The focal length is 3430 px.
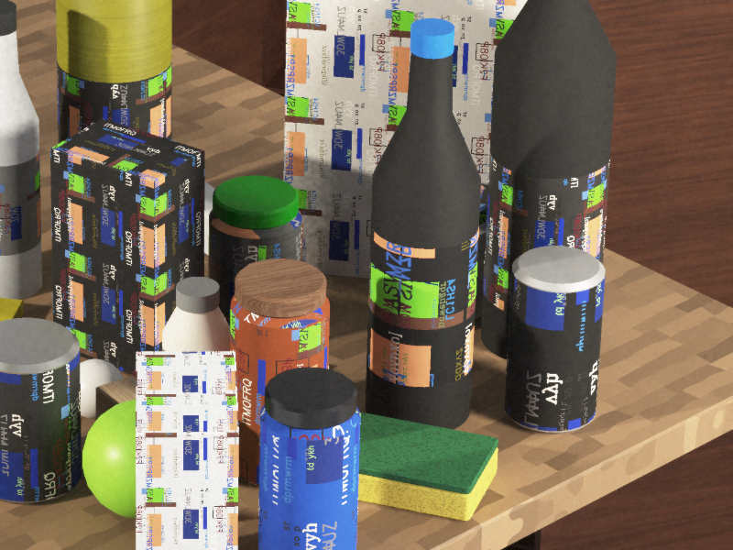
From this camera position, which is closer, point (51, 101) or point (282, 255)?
point (282, 255)

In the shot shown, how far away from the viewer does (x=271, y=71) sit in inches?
143.13

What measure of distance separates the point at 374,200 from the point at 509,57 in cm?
15.3

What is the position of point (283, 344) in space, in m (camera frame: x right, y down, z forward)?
(-0.056, 0.047, 2.319)

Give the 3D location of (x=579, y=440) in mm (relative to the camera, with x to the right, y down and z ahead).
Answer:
(152, 118, 2449)

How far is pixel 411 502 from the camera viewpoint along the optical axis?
2.353 m

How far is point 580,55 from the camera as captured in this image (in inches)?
95.94

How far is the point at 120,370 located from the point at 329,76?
274 mm

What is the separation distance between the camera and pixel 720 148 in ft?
11.144

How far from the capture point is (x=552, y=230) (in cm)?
249.0

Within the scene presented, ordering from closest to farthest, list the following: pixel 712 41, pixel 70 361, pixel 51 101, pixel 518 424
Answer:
pixel 70 361, pixel 518 424, pixel 51 101, pixel 712 41

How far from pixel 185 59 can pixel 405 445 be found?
72.5 centimetres

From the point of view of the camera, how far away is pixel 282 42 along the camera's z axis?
3658mm

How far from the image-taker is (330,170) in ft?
8.588

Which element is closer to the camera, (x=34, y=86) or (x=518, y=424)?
(x=518, y=424)

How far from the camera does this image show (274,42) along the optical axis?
3628mm

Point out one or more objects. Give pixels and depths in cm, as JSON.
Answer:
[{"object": "jar", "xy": [309, 461], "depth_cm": 222.9}, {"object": "can", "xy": [554, 339], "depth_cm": 241.5}]

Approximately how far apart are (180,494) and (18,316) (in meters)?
0.460
